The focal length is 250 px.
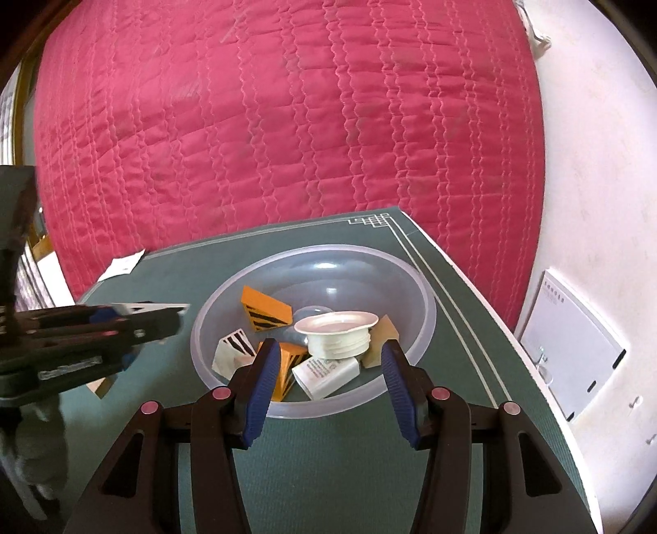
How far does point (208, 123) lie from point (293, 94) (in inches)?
7.56

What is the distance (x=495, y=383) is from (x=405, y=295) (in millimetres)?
121

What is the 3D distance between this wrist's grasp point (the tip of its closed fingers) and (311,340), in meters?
0.054

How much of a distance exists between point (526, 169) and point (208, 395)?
76.7 centimetres

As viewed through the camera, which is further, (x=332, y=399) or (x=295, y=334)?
(x=295, y=334)

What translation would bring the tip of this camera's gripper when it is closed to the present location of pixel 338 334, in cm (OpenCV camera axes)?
(0.5, 0.2, 4.3)

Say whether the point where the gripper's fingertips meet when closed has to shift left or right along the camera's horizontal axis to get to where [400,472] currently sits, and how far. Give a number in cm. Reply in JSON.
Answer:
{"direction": "right", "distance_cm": 4.3}

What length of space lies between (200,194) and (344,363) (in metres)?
0.512

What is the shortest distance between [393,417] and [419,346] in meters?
0.055

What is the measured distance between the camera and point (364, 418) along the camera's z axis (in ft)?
0.518

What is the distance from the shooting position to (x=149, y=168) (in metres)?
0.453

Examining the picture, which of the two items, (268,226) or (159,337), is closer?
(159,337)

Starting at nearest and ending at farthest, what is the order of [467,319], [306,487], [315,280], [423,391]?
[423,391], [306,487], [467,319], [315,280]

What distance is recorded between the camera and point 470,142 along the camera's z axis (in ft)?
1.495

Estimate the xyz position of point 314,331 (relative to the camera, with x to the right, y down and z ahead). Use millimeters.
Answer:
(-11, 38, 178)

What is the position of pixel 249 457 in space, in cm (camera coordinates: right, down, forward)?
(-5.6, 12.5, 13.7)

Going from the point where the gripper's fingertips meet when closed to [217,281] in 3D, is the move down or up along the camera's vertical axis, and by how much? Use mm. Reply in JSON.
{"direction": "up", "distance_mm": 30}

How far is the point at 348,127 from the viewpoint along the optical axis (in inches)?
17.68

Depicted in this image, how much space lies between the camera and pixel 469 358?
0.184 metres

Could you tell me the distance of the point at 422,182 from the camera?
1.670ft

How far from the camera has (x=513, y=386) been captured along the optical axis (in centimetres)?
14.8

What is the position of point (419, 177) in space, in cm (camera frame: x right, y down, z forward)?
(19.7, -22.1, 50.4)

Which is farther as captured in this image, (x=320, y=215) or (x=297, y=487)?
(x=320, y=215)

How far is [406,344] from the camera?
0.181 m

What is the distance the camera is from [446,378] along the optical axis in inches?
6.82

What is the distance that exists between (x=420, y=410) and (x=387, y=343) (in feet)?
0.146

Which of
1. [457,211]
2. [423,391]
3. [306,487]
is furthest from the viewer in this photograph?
[457,211]
